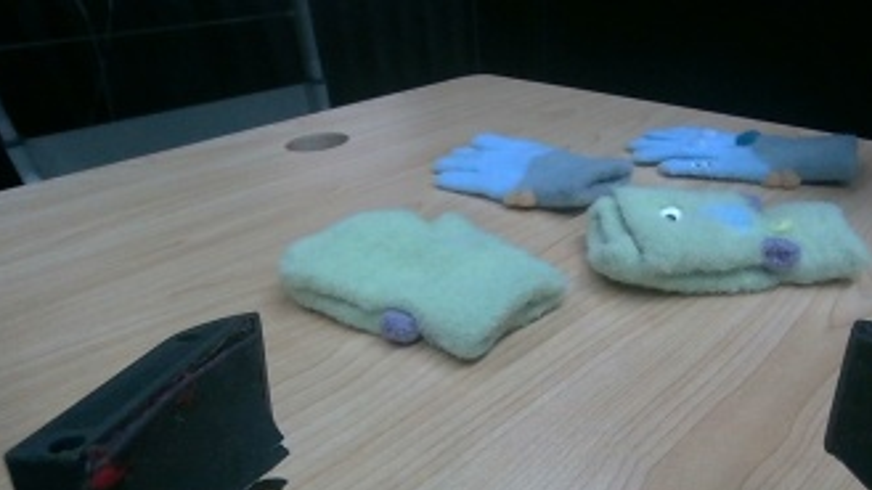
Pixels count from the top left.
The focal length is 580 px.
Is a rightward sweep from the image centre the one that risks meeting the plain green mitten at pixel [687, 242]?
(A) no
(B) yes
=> (B)
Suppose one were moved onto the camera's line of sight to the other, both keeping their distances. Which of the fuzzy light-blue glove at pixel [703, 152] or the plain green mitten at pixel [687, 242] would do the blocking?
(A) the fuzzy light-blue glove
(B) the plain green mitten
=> (B)
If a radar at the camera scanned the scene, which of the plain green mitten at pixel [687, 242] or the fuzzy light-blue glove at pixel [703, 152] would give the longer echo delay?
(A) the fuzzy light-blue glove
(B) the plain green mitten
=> (A)
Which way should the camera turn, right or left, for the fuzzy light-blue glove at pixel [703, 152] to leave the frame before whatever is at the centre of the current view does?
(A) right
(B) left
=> (B)
